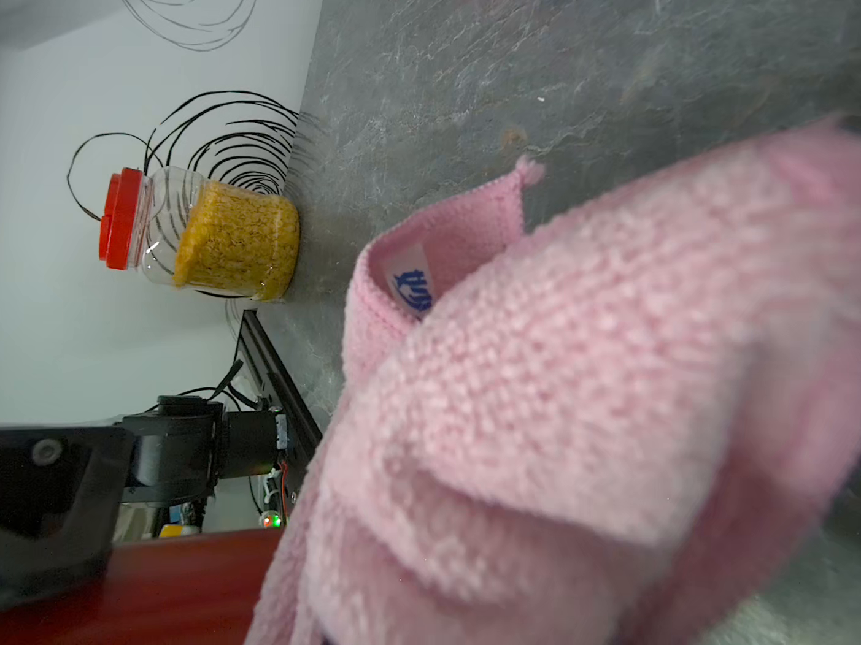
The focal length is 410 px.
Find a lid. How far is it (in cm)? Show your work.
Position in the image: (123, 194)
Edges: (110, 267), (128, 168)
Span in the image = sqrt((128 - 110)**2 + (267 - 168)**2) = 101 px
Actual span ~ 10.3 cm
Depth = focal length * actual span / span in the image = 410 * 10.3 / 101 = 41.8 cm
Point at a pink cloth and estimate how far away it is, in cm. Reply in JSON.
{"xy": [593, 444], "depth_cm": 4.6}
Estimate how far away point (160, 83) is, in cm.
58.9
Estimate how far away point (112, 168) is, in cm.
58.3
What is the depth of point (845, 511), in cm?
11.5
